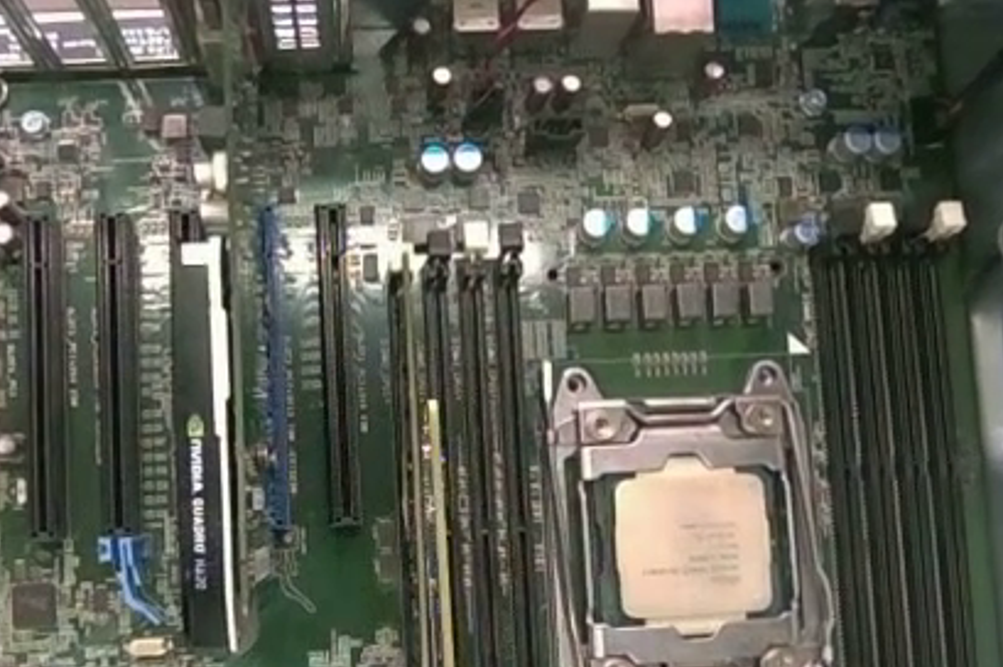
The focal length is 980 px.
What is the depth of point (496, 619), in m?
0.271
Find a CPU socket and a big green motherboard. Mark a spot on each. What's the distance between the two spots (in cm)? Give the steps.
CPU socket: at (690, 592), depth: about 26.9 cm
Big green motherboard: at (641, 251), depth: about 28.3 cm
Offset in the image plane: about 9.8 cm
Depth offset = 28.3 - 26.9 = 1.4 cm
Straight-line distance = sqrt(offset in the image plane^2 + depth offset^2) = sqrt(9.8^2 + 1.4^2) = 9.9 cm
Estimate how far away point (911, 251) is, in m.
0.275
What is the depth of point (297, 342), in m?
0.277
